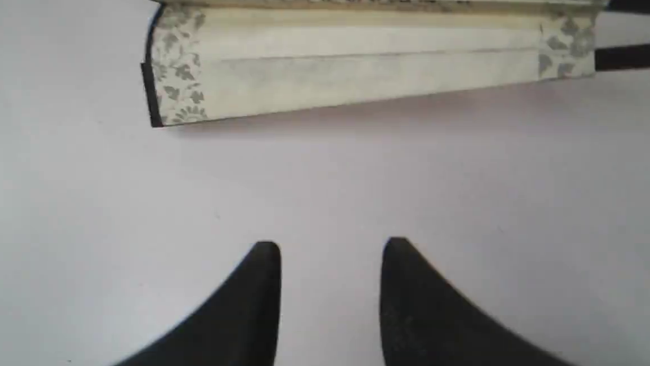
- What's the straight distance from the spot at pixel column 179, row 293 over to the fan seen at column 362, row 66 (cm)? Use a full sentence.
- The distance of the spot at pixel column 179, row 293 from the fan seen at column 362, row 66 is about 13.9 cm.
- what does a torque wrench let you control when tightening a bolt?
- how much torque is applied
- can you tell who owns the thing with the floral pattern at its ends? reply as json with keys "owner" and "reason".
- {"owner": null, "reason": "can't tell who owns it from a photo"}
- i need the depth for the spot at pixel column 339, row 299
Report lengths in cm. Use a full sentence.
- Along the camera's viewing axis, the spot at pixel column 339, row 299 is 25.3 cm out.
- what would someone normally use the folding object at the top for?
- it's normally waved by hand to make a breeze and cool yourself down.
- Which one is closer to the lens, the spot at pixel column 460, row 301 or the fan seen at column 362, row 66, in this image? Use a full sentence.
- The nearer to the camera, of the spot at pixel column 460, row 301 and the fan seen at column 362, row 66, is the spot at pixel column 460, row 301.
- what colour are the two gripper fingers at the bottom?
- the gripper fingers are black.
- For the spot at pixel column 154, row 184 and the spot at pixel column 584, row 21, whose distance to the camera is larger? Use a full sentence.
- From the camera's viewpoint, the farther of the spot at pixel column 154, row 184 and the spot at pixel column 584, row 21 is the spot at pixel column 154, row 184.
